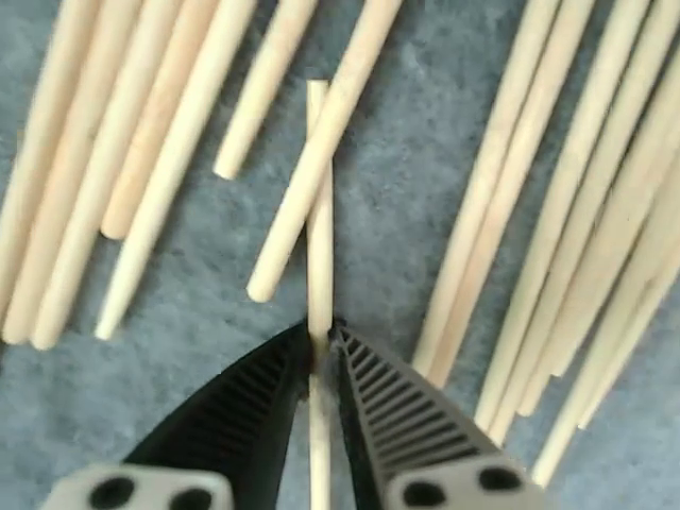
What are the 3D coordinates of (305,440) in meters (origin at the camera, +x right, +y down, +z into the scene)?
(-0.010, 0.053, 0.137)

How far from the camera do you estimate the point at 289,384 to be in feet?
0.34

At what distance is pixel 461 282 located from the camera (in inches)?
4.69

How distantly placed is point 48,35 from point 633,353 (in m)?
0.17

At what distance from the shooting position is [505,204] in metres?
0.11

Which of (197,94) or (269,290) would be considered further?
(269,290)

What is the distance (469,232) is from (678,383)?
0.338ft

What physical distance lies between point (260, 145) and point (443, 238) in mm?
48

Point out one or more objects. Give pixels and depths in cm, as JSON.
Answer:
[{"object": "single chopstick", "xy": [317, 213], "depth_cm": 10.3}]

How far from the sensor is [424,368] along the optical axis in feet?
0.43

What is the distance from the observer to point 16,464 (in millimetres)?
128

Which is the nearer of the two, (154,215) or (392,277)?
(154,215)

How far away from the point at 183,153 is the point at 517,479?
81 mm

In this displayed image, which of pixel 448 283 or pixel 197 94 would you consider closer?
pixel 197 94

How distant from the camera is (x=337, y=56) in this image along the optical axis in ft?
0.30

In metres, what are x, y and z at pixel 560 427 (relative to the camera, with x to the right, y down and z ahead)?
(0.070, 0.055, 0.153)

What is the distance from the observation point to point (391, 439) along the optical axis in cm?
8.7

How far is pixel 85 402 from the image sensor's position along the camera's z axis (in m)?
0.12
